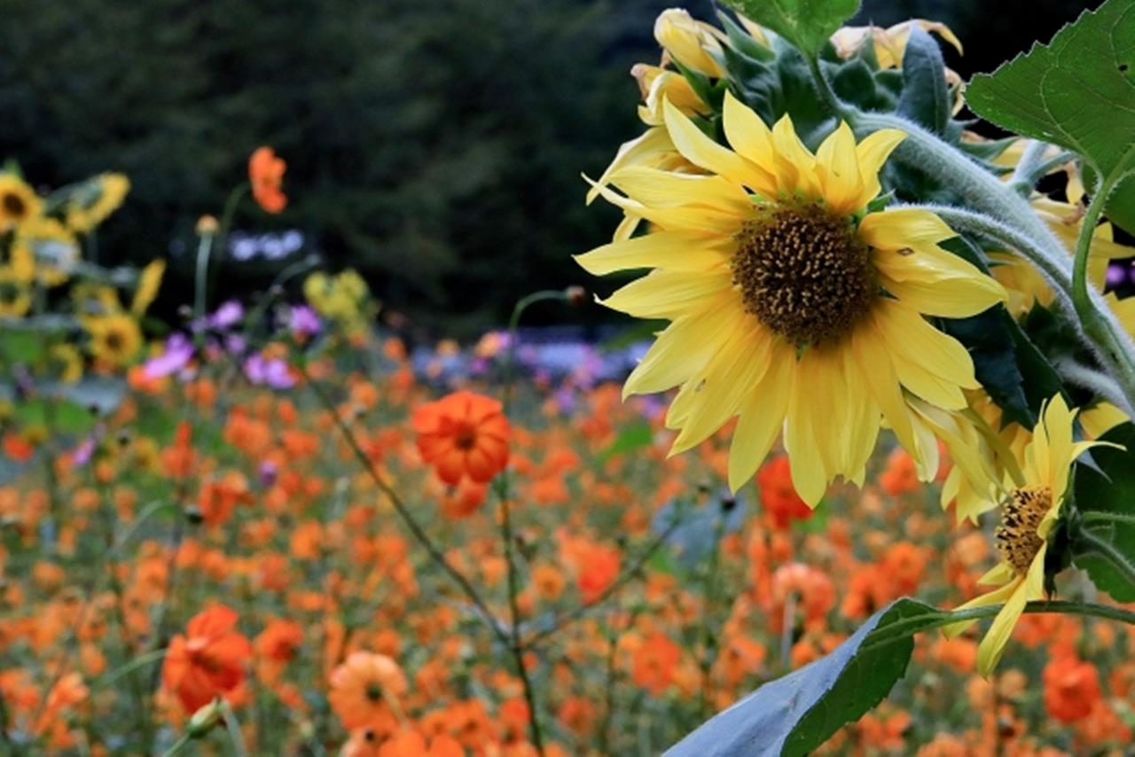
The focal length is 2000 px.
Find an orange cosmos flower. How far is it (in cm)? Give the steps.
Pixel: (207, 659)
Endpoints: (182, 704), (231, 610)
Size in pixels = √((231 − 182)² + (704 − 610)²) = 106 px
Physical size ≈ 5.9 cm
Distance = focal length × physical size ÷ size in pixels = 2000 × 5.9 ÷ 106 = 111.3 cm
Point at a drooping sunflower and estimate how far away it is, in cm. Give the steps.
Pixel: (791, 298)
Endpoints: (652, 168), (917, 454)
Size in pixels = √((917 − 652)² + (454 − 168)²) = 390 px
Physical size ≈ 15.2 cm
Distance = focal length × physical size ÷ size in pixels = 2000 × 15.2 ÷ 390 = 77.9 cm
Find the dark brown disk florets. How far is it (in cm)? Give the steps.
Pixel: (803, 272)
Endpoints: (745, 225), (860, 318)
Size in pixels = √((860 − 745)² + (318 − 225)²) = 148 px
Physical size ≈ 5.8 cm
Distance = focal length × physical size ÷ size in pixels = 2000 × 5.8 ÷ 148 = 78.4 cm
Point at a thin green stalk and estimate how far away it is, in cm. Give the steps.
Pixel: (202, 276)
Endpoints: (199, 323), (207, 231)
Size in pixels = √((207 − 199)² + (323 − 231)²) = 92 px
Physical size ≈ 8.0 cm
Distance = focal length × physical size ÷ size in pixels = 2000 × 8.0 ÷ 92 = 173.9 cm
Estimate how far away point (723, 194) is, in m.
0.773
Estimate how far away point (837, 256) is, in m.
0.780
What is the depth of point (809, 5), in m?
0.740
